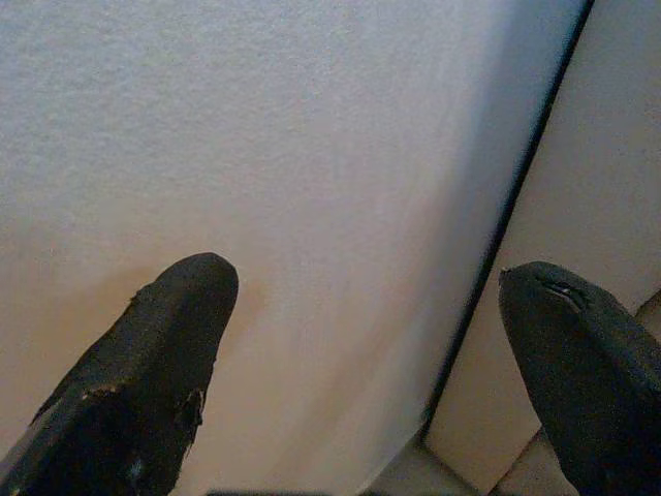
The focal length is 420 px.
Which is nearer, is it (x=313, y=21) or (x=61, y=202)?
(x=61, y=202)

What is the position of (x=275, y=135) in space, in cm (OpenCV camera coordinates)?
(-2.1, -4.1, 15.6)

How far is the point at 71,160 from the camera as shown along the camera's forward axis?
11.0 centimetres

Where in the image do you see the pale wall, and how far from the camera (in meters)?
(258, 155), 0.155 meters

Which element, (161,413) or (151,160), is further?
(151,160)

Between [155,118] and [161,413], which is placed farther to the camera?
[155,118]

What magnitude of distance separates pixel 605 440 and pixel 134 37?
5.24 inches

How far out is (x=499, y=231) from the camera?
475 mm

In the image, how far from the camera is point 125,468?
61 millimetres

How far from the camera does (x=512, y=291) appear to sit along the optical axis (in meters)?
0.096

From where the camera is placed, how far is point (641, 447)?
60mm

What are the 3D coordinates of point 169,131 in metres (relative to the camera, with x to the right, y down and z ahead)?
(-0.049, -0.034, 0.125)

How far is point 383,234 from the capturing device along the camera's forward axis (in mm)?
274

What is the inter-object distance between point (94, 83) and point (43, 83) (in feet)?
0.036

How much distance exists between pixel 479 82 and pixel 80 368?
276 mm

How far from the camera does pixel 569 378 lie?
2.92 inches

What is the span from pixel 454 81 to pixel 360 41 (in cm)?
9.9

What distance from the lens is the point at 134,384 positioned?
6.0 cm
